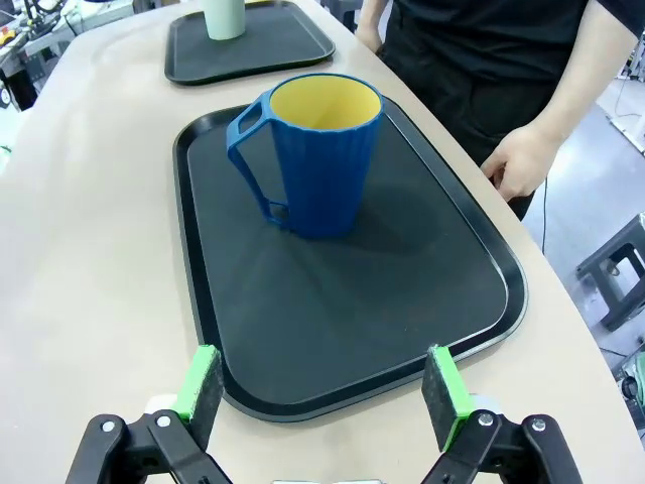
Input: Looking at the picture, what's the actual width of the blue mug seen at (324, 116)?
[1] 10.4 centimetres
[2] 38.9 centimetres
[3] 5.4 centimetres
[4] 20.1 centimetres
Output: 1
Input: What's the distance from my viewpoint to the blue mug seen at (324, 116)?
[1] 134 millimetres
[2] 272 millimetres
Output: 2
